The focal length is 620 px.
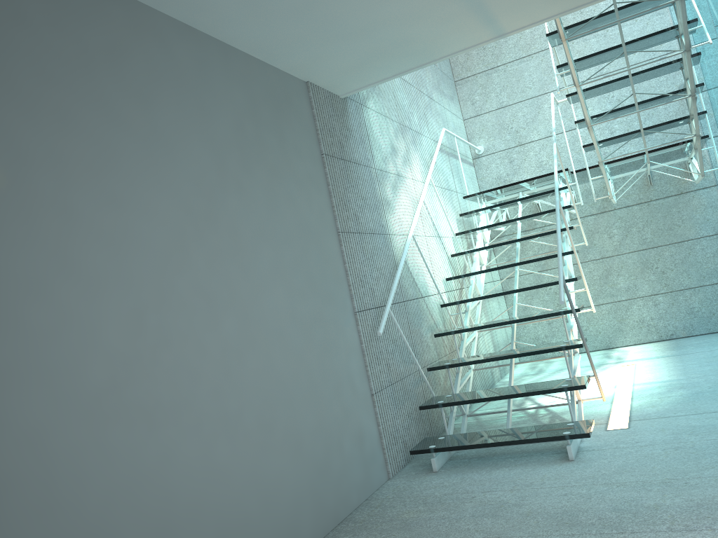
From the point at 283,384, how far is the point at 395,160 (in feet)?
6.83

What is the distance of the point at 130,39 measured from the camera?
6.68 feet

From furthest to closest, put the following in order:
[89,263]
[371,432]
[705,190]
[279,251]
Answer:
[705,190] → [371,432] → [279,251] → [89,263]

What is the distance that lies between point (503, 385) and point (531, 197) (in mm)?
1488

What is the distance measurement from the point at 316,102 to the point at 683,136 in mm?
3699

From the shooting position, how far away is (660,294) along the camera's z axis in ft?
17.8

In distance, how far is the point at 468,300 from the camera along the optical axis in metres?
3.80

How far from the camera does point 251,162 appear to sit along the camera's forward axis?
2.52m

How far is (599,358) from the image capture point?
521cm

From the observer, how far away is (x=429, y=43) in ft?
9.86

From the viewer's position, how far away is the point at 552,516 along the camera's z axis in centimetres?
211

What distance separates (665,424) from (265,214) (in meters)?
2.08

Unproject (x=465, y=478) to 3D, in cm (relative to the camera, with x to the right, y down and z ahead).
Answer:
(47, 102, 272)

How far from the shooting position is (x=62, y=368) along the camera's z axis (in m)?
1.53

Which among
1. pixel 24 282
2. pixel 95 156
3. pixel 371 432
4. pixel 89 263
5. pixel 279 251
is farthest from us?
pixel 371 432

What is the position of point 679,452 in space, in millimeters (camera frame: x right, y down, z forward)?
(1284, 820, 2487)

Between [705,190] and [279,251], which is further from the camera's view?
[705,190]

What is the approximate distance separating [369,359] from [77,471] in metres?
1.71

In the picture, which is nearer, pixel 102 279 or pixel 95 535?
pixel 95 535

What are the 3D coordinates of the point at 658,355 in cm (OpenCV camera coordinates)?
(229, 83, 476)

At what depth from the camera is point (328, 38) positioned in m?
2.72

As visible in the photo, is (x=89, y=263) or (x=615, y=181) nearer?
(x=89, y=263)

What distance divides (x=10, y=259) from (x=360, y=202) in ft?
6.95
